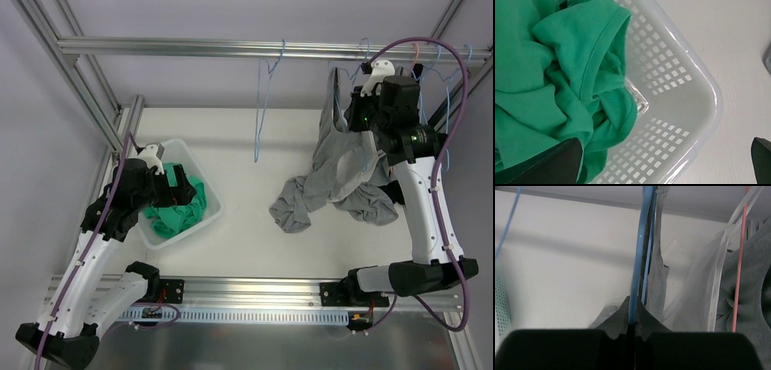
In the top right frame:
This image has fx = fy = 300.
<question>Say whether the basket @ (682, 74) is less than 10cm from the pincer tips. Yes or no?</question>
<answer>No.</answer>
